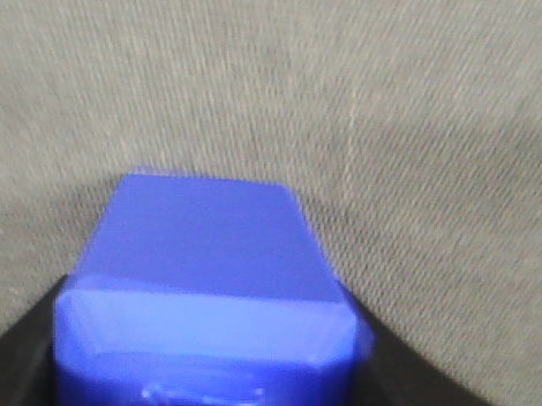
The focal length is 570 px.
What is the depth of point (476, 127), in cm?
15.6
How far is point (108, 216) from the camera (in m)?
0.121
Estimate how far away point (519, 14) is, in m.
0.148
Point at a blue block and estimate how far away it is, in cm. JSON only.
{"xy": [204, 336], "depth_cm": 8.4}
